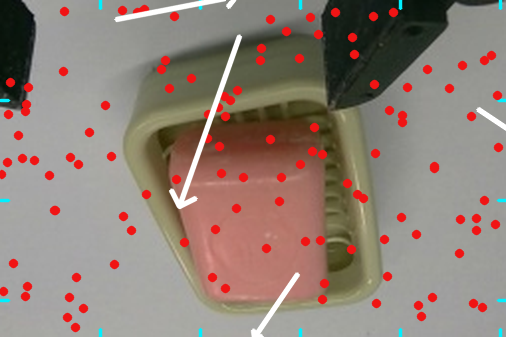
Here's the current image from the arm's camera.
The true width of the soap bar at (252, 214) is 2 inches.
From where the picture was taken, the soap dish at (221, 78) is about 6 inches away.
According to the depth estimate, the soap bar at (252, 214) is 6 inches from the camera.
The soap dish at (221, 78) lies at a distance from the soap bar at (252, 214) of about 2 inches.
